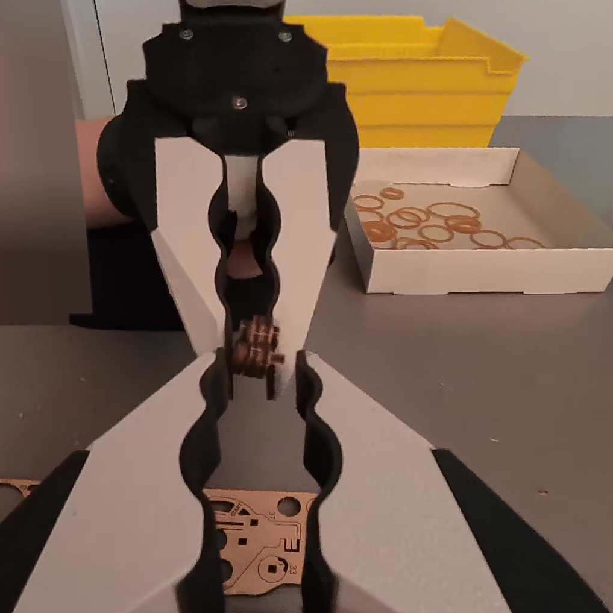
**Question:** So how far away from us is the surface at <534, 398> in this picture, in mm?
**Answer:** I'd say 273 mm.

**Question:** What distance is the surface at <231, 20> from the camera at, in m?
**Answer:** 0.223 m, roughly.

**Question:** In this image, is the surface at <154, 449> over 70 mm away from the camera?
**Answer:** Yes.

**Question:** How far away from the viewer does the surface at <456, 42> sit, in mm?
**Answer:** Depth: 593 mm.

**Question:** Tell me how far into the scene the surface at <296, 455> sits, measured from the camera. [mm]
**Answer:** Depth: 227 mm.

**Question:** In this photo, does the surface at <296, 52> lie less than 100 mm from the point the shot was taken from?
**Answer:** No.

